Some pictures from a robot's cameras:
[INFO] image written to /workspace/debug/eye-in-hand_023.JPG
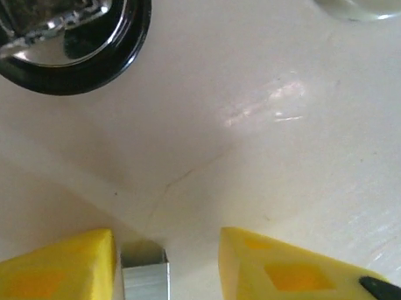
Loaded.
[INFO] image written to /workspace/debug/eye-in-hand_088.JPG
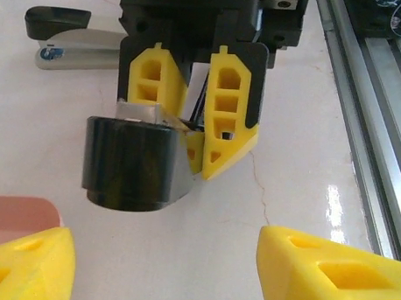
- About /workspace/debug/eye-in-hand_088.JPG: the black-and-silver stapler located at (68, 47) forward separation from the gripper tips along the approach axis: 29.0 cm
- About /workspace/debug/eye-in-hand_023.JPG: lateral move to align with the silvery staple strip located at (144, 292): 0.6 cm left
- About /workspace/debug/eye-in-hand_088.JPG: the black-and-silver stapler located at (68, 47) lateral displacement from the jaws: 10.0 cm left
